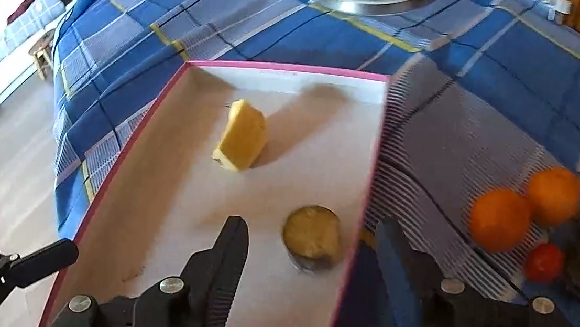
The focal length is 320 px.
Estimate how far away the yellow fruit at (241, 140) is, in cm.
22.3
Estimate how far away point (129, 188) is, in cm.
23.1
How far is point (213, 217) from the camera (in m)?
0.212
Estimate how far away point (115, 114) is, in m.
0.295
